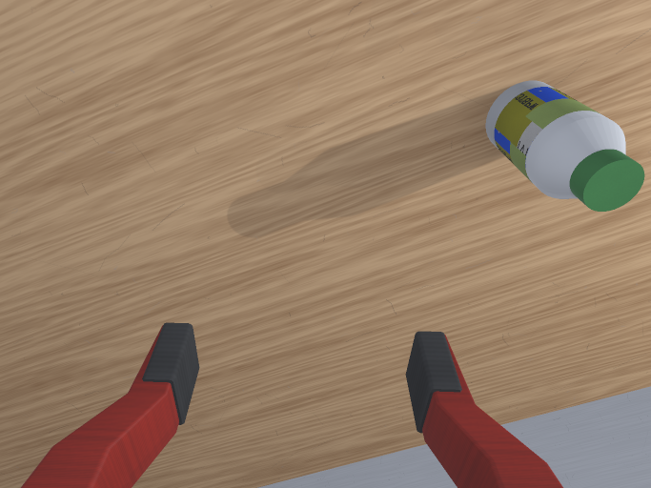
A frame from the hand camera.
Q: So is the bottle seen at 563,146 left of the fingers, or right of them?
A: Right
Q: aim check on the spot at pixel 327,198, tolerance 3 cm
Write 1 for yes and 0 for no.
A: 0
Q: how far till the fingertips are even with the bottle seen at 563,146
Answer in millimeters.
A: About 132 mm
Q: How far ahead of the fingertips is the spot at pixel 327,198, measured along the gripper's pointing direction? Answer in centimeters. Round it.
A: About 20 cm
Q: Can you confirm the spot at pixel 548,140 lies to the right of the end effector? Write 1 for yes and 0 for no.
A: 1
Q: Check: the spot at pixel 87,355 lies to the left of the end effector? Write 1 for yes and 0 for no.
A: 1
